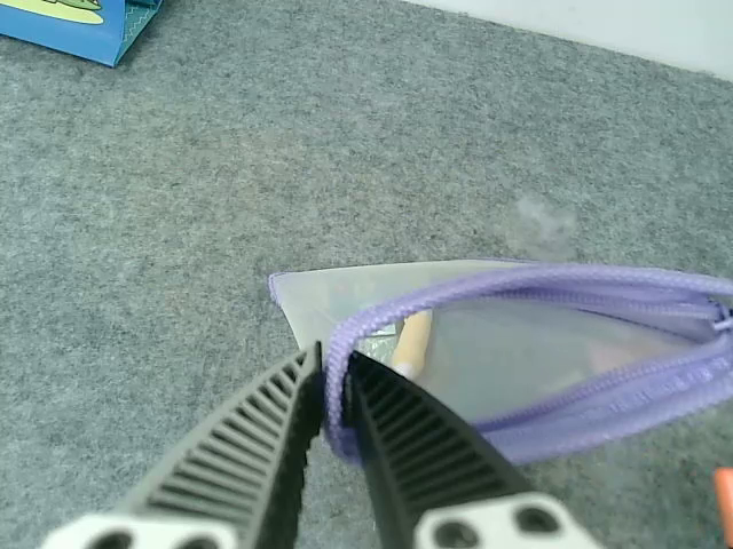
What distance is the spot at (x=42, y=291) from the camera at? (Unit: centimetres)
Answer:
In this image, the depth of the spot at (x=42, y=291) is roughly 30.1 centimetres.
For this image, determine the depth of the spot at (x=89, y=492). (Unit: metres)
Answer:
The spot at (x=89, y=492) sits 0.261 metres from the camera.
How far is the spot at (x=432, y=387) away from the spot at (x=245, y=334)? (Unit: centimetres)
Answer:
The spot at (x=432, y=387) and the spot at (x=245, y=334) sit about 11.2 centimetres from each other.
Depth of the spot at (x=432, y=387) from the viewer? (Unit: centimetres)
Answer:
From where the picture was taken, the spot at (x=432, y=387) is about 28.4 centimetres away.
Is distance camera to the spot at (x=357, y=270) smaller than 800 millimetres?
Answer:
yes
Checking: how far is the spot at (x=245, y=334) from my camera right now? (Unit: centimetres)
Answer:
Measured from the camera, the spot at (x=245, y=334) is 30.4 centimetres away.
